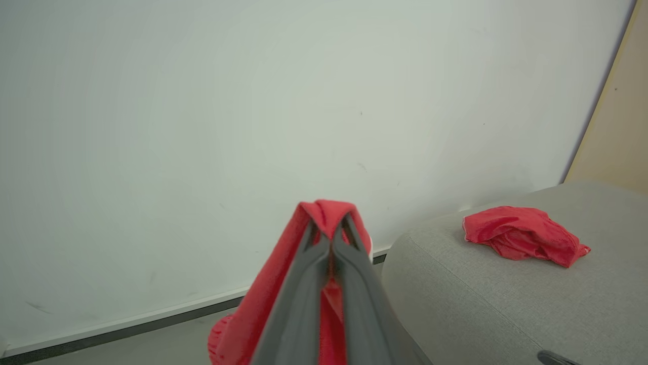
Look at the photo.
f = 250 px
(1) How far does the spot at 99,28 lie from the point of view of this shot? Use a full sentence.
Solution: Seen from the camera, the spot at 99,28 lies at a depth of 430 mm.
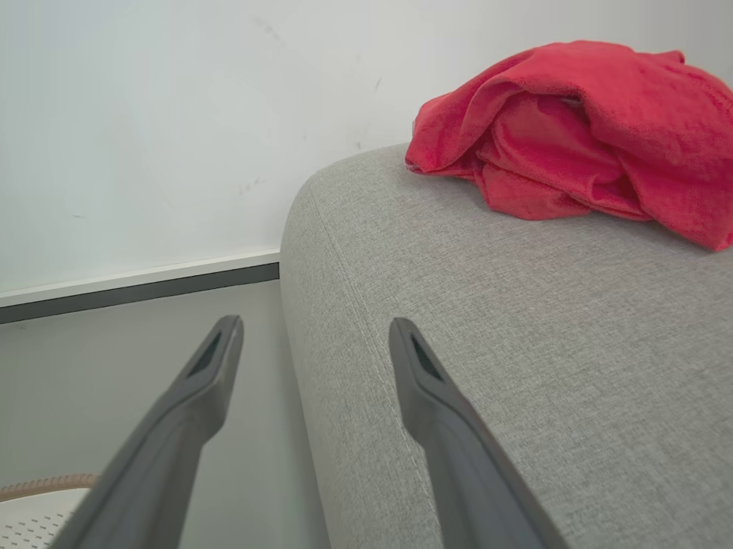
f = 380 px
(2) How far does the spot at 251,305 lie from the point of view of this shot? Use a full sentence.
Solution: Seen from the camera, the spot at 251,305 lies at a depth of 712 mm.
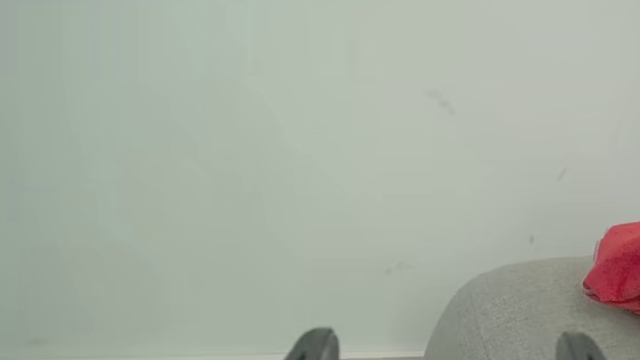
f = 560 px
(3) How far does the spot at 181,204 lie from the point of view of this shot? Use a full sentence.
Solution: Seen from the camera, the spot at 181,204 lies at a depth of 765 mm.
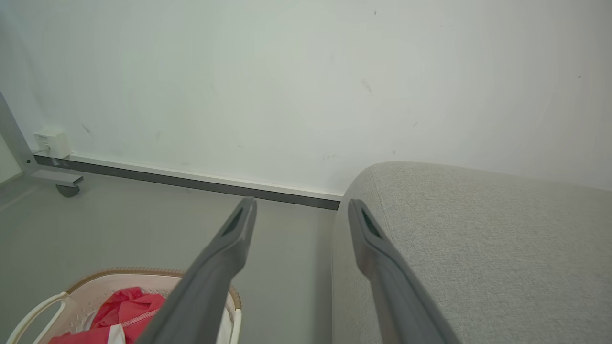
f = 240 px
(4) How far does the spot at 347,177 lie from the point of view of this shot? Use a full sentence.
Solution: Seen from the camera, the spot at 347,177 lies at a depth of 784 mm.
